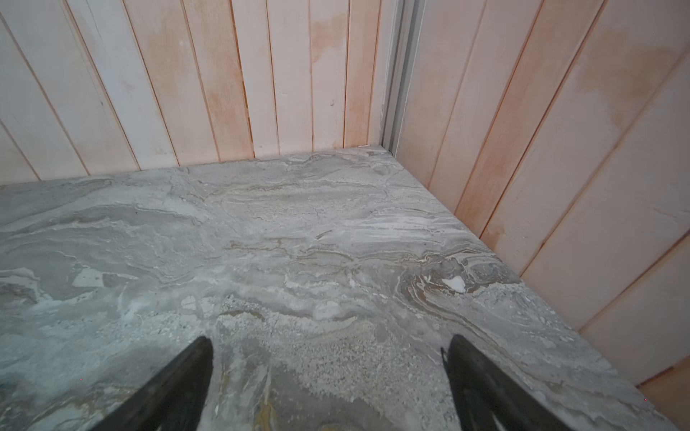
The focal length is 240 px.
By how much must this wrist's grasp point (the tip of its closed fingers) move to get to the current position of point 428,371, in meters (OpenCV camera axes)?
(0.076, 0.061, 0.084)

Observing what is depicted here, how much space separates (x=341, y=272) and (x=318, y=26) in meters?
0.376

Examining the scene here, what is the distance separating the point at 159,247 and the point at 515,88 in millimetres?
440

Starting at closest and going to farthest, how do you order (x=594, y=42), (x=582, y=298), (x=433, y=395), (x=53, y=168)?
(x=433, y=395) → (x=594, y=42) → (x=582, y=298) → (x=53, y=168)

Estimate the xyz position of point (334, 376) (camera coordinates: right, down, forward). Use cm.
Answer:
(0.5, 11.3, 17.5)

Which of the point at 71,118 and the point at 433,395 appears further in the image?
the point at 71,118

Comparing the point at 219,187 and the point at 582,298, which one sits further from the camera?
the point at 219,187

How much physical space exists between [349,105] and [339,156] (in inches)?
4.18

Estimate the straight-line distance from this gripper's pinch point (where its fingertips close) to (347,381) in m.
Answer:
0.102

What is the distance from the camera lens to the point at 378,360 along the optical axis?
0.184 m

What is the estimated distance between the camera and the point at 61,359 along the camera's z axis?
0.180m

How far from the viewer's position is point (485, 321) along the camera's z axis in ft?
0.684

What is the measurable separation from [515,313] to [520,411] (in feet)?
0.633

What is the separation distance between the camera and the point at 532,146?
0.272 m

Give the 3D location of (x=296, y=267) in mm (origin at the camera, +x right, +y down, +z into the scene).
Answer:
(-33, 55, 250)

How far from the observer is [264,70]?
0.411 meters

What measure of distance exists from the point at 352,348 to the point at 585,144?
280 millimetres

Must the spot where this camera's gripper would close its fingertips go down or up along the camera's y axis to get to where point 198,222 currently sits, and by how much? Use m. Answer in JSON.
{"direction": "up", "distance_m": 0.037}

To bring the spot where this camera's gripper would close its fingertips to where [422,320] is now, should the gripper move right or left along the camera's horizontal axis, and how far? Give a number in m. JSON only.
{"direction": "right", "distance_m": 0.083}

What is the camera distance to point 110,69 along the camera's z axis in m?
0.358

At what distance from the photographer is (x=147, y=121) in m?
0.403

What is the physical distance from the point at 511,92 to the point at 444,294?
238 mm

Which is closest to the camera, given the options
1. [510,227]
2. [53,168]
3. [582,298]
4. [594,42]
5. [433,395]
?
[433,395]

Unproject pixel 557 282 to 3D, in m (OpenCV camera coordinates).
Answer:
(0.252, 0.073, 0.264)

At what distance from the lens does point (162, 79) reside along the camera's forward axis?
14.99 inches

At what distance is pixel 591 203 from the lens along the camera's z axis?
23.0 cm

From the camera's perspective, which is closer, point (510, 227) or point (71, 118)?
point (510, 227)
